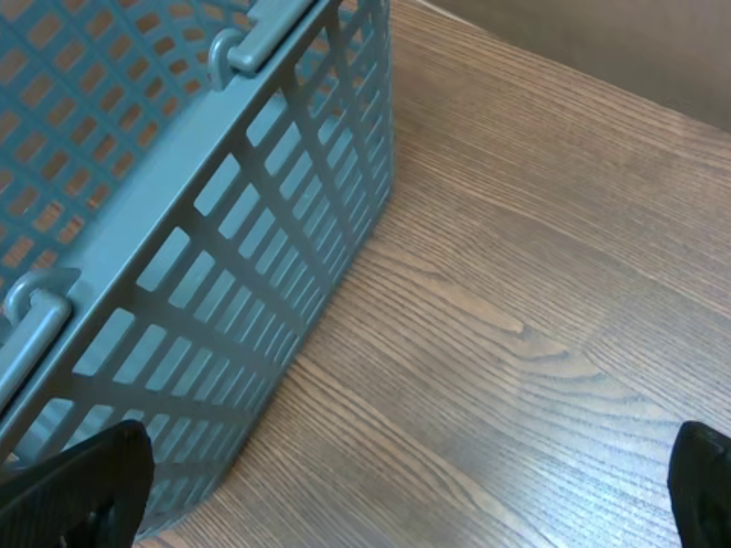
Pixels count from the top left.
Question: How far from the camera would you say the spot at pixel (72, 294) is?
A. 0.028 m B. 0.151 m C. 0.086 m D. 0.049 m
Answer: B

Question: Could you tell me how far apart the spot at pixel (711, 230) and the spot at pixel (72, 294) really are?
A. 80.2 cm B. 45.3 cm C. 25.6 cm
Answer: B

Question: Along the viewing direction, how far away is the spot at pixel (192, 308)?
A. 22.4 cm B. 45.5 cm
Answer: A

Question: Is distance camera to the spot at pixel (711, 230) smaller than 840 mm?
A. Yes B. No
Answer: A

